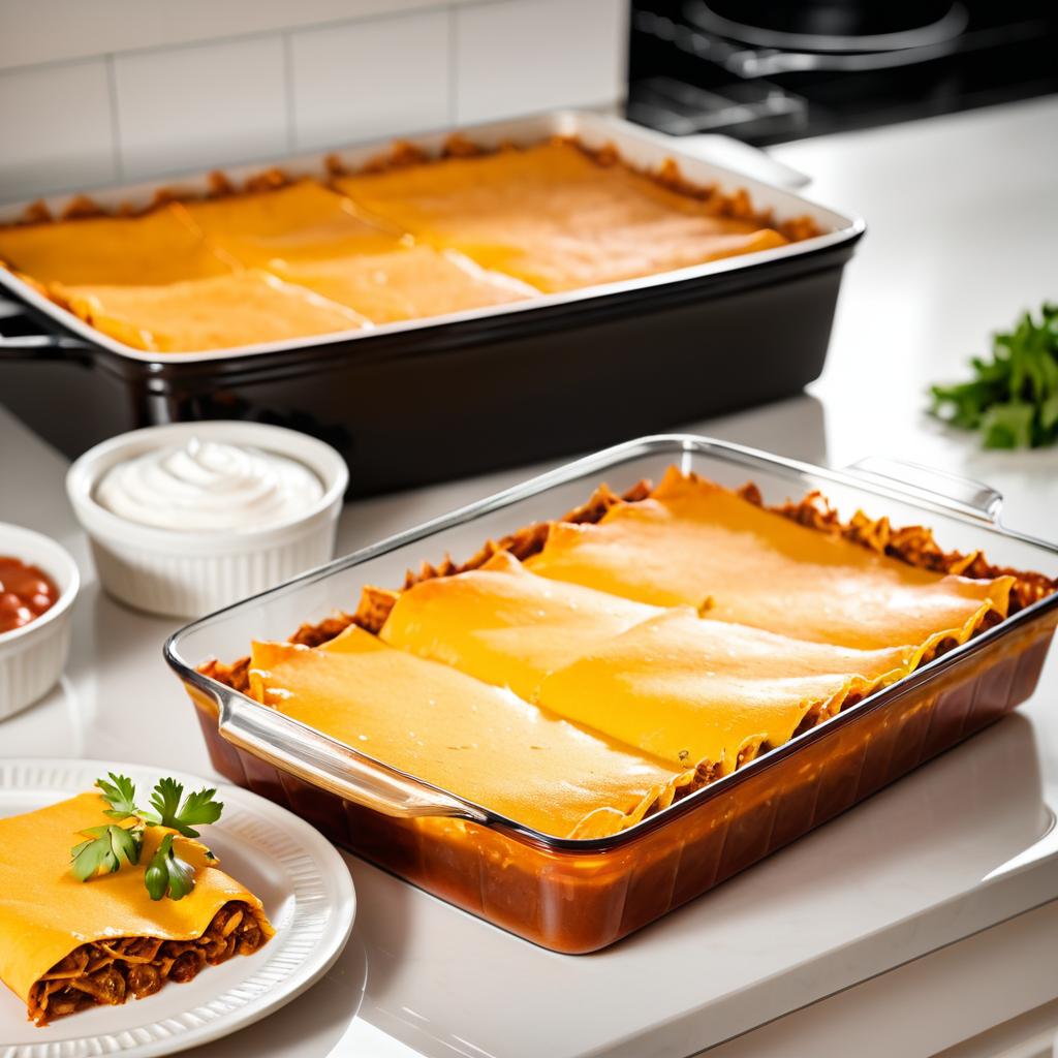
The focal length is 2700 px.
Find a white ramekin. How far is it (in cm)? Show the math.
Location: (205, 555)
Opposite edges: (90, 539), (340, 510)
Size in pixels = √((340 − 90)² + (539 − 510)²) = 252 px
Real size ≈ 9.4 cm
Distance from the camera = focal length × real size ÷ size in pixels = 2700 × 9.4 ÷ 252 = 100.7 cm
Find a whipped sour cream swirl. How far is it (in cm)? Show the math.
Location: (210, 489)
Opposite edges: (95, 491), (321, 487)
Size in pixels = √((321 − 95)² + (491 − 487)²) = 226 px
Real size ≈ 8.5 cm
Distance from the camera = focal length × real size ÷ size in pixels = 2700 × 8.5 ÷ 226 = 101.5 cm
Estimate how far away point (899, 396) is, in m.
1.26
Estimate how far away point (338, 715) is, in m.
0.87
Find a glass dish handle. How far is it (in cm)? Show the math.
Location: (333, 765)
Opposite edges: (220, 716), (483, 822)
Size in pixels = √((483 − 220)² + (822 − 716)²) = 284 px
Real size ≈ 8.6 cm
Distance from the camera = focal length × real size ÷ size in pixels = 2700 × 8.6 ÷ 284 = 81.8 cm
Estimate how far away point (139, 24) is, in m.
1.27
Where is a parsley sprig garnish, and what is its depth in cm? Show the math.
Location: (130, 837)
Opposite edges: (71, 860), (223, 807)
Size in pixels = √((223 − 71)² + (860 − 807)²) = 161 px
Real size ≈ 4.8 cm
Distance from the camera = focal length × real size ÷ size in pixels = 2700 × 4.8 ÷ 161 = 80.5 cm
